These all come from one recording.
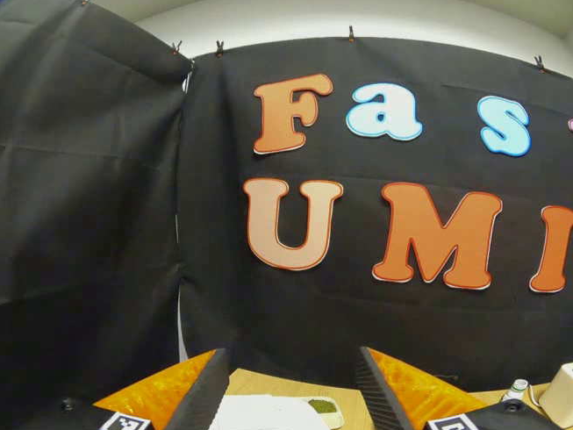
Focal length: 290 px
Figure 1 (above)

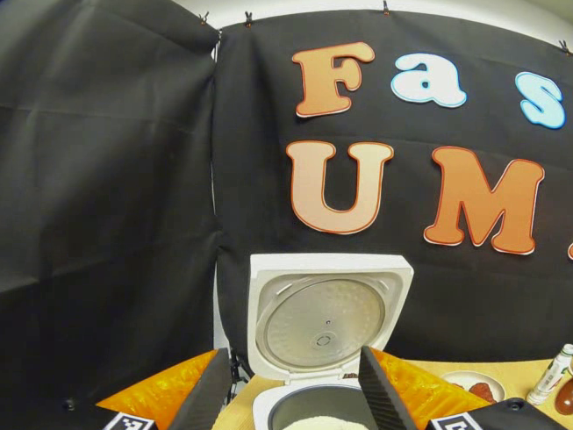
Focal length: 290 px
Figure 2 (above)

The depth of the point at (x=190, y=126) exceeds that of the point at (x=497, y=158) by 0.240 m.
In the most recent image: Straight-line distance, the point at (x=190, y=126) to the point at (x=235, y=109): 0.182 m.
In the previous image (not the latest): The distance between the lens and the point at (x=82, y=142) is 0.620 m.
